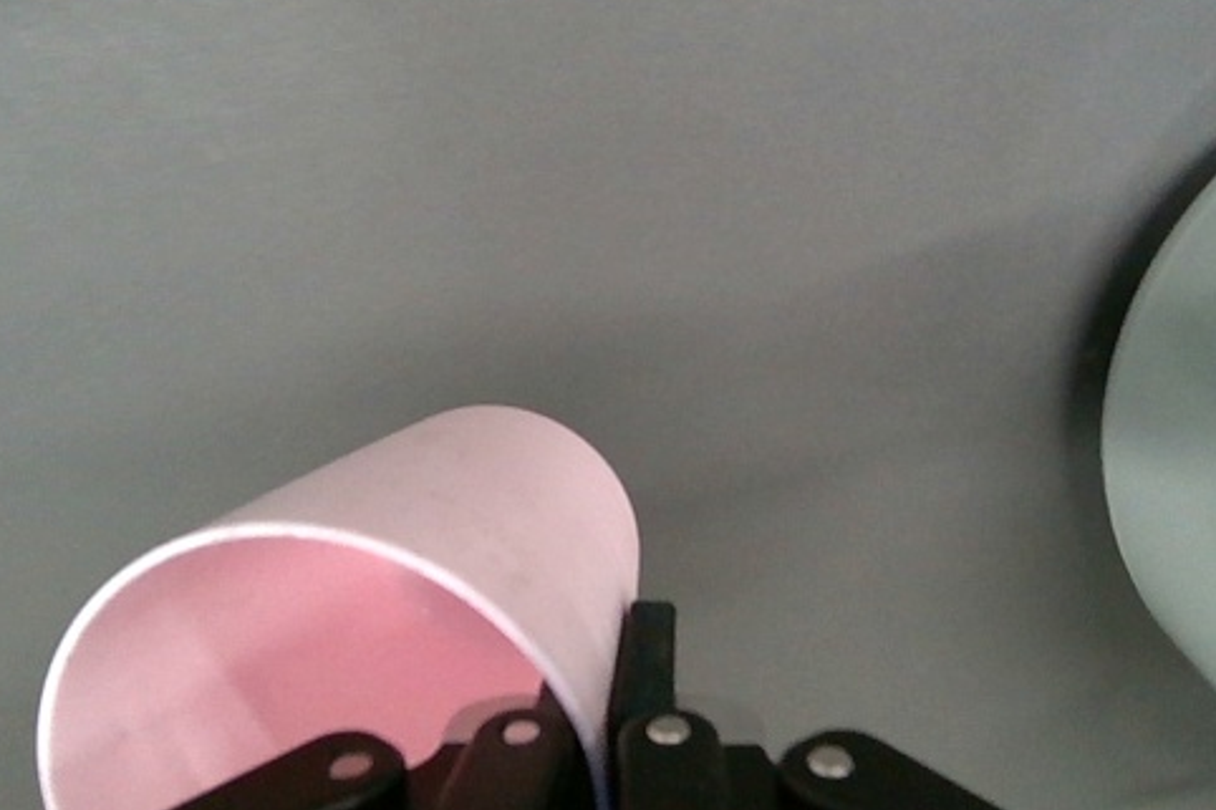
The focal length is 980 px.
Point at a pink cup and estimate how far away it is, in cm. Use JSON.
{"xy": [394, 596], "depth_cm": 20.2}
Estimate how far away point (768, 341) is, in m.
0.34
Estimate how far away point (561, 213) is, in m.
0.33
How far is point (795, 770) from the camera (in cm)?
11.0
